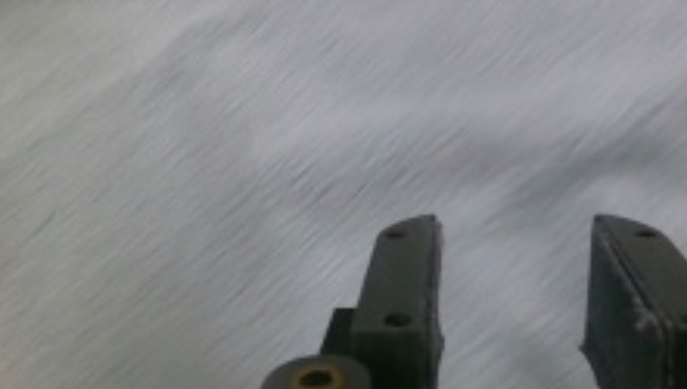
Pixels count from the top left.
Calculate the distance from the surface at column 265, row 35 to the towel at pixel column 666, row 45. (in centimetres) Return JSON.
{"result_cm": 13.4}
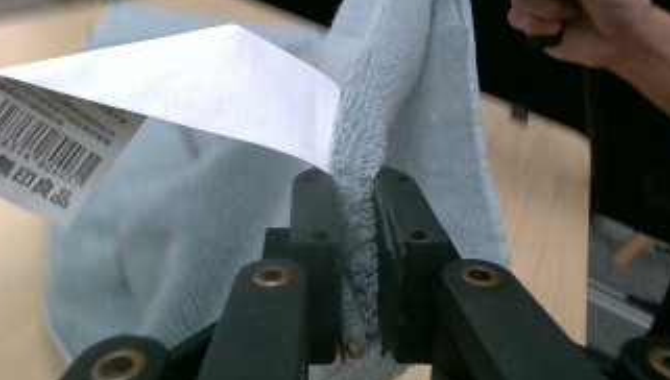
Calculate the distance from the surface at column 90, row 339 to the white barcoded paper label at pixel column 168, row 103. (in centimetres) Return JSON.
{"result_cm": 15.0}
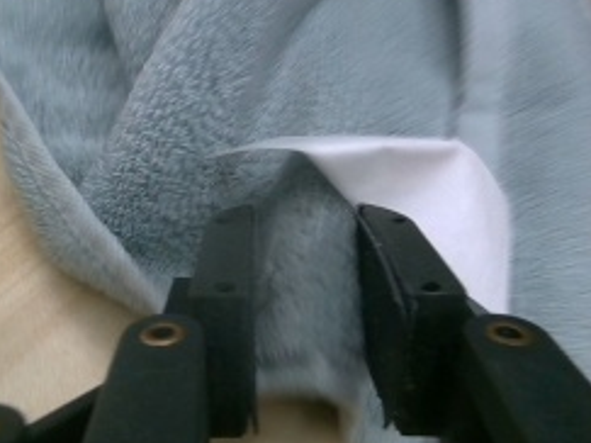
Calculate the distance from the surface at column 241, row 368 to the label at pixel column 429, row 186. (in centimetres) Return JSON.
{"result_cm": 7.9}
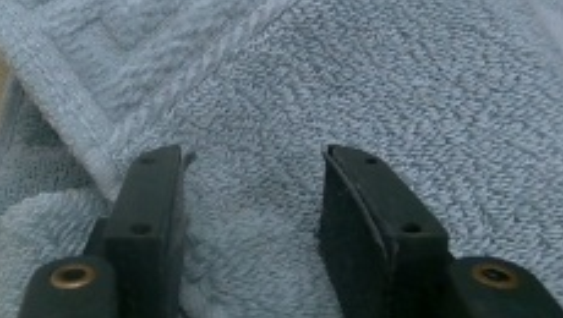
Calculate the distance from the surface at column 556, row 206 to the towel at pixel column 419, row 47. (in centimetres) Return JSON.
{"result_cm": 5.6}
